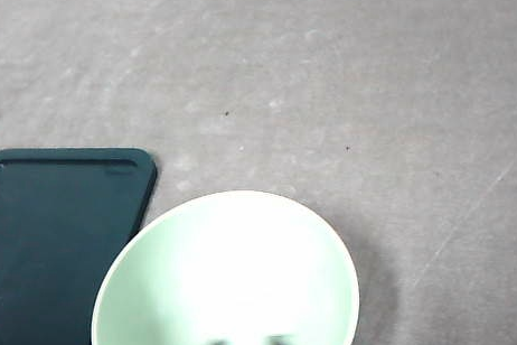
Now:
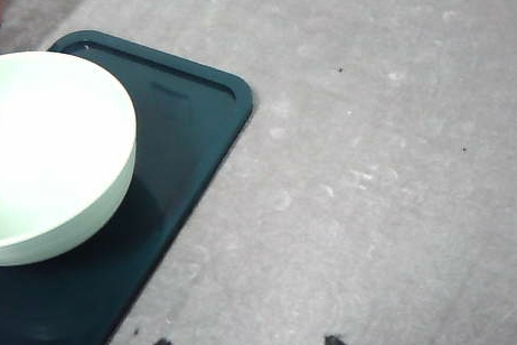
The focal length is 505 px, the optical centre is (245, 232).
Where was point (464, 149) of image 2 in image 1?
[348, 147]
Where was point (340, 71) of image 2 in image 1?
[227, 114]
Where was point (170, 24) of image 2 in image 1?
[72, 121]
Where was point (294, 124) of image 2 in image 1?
[196, 174]
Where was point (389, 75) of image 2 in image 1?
[270, 104]
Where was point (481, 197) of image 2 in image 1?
[371, 185]
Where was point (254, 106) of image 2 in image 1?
[158, 169]
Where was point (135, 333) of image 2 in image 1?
out of view
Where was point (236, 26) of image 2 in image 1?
[129, 104]
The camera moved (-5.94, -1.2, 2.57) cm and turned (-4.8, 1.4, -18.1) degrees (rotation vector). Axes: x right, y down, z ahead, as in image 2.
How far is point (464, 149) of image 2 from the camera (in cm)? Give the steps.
Match in image 1: (348, 147)
Lens distortion: small
Corrected for the turn = (348, 147) rotated by (4.8, -1.4, 18.1) degrees = (365, 139)
Shift in x = 365 - 464 = -99 px
Pixels from centre = 365 - 245 = 120 px
Depth = (focal length * move right - pixels from centre * move ahead) / shift = (505 * (-5.94) - 120 * 2.57) / (-99) = (-2999.7 - 308.4) / (-99) = -3308.1 / (-99) = 33.4 cm
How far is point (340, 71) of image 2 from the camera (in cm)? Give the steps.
Match in image 1: (227, 114)
Lens distortion: small
Corrected for the turn = (227, 114) rotated by (4.8, -1.4, 18.1) degrees = (259, 67)
Shift in x = 259 - 340 = -81 px
Pixels from centre = 259 - 245 = 14 px
Depth = (focal length * move right - pixels from centre * move ahead) / shift = (505 * (-5.94) - 14 * 2.57) / (-81) = (-2999.7 - 35.98) / (-81) = -3035.68 / (-81) = 37.5 cm
